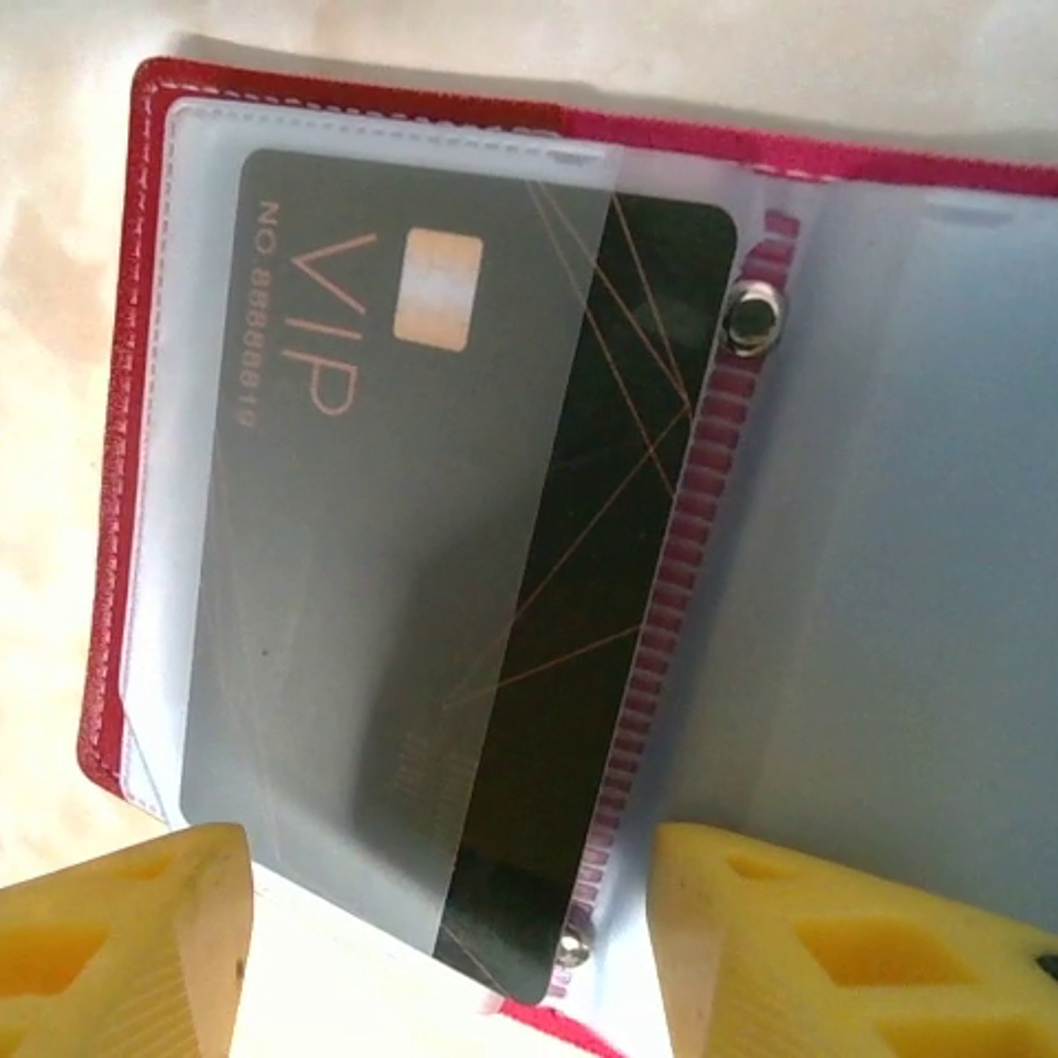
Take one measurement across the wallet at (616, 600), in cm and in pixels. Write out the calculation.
Real size ≈ 10.0 cm
Endpoints: (568, 1014), (672, 119)
Size in the image = √((672 - 568)² + (1014 - 119)²) = 901 px
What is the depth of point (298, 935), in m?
0.132
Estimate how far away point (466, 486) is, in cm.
9.2
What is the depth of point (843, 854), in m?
0.087
